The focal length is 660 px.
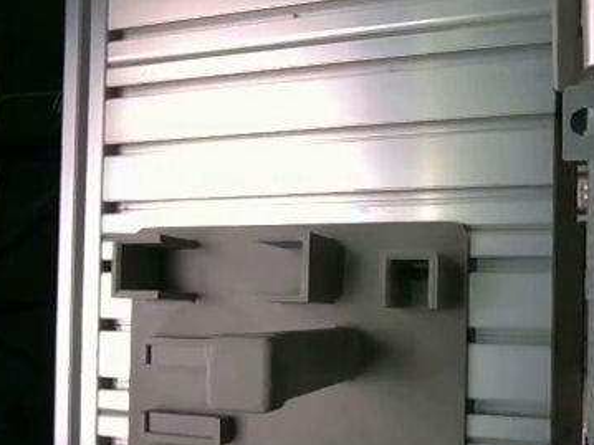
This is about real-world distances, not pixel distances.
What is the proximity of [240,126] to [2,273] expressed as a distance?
52.22 inches

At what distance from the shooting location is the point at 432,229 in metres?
0.343

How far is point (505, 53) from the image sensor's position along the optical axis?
342 millimetres

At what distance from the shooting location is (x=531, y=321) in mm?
315

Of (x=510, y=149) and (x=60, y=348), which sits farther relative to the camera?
(x=60, y=348)

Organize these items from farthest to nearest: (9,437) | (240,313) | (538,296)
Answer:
(9,437), (240,313), (538,296)

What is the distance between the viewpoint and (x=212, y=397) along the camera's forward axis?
0.242 metres

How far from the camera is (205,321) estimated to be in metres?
0.389

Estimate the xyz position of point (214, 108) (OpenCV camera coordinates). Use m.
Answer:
(-0.050, -0.069, 0.413)

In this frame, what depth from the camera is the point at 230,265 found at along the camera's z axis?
38.7 centimetres

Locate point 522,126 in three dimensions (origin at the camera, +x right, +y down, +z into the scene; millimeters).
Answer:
(115, -49, 333)

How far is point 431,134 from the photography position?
353mm

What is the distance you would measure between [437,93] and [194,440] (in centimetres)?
23.7

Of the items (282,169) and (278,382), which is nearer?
(278,382)

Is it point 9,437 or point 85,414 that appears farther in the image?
point 9,437

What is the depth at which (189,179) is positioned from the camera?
16.30 inches

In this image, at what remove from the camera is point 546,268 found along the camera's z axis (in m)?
0.316

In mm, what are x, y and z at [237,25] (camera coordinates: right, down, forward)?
(-35, -118, 413)

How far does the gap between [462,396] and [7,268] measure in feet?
4.703

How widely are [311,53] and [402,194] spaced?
0.101 m

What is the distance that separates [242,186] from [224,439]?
5.81 inches

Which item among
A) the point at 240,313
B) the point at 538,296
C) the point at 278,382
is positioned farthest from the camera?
the point at 240,313

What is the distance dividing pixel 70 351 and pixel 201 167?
0.471ft
